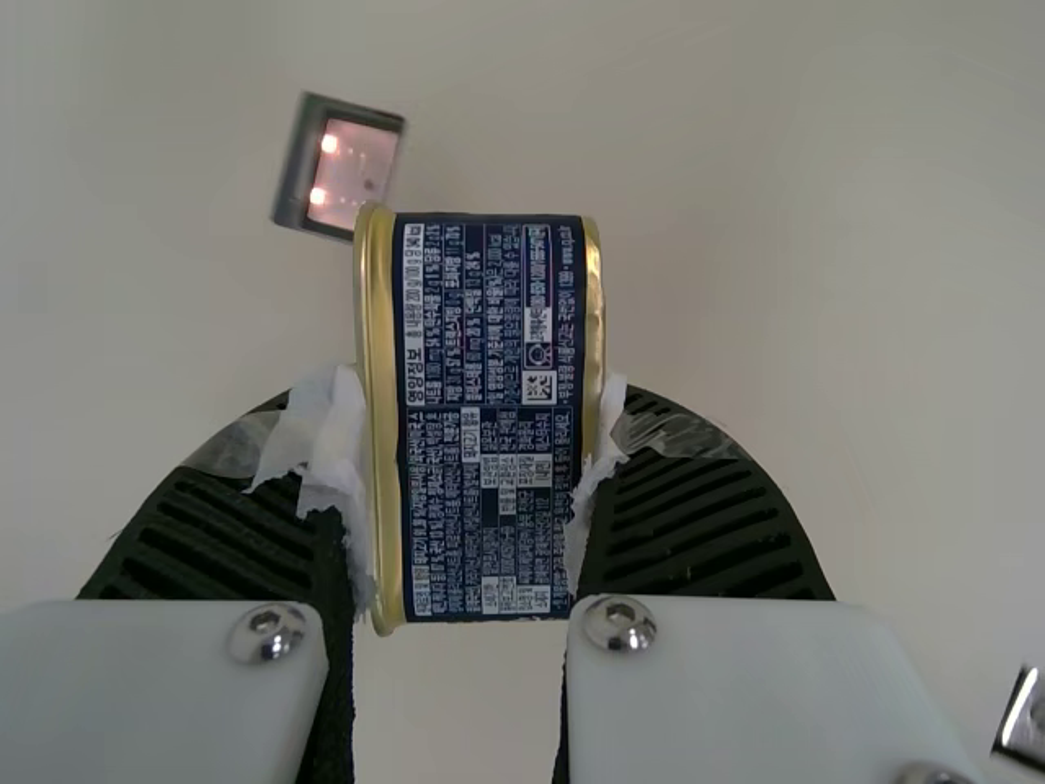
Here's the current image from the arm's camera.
the can aperture needed (millimeters) = 42
the can longest visible dimension (millimeters) = 78
lens-to-can distance (millimeters) = 117
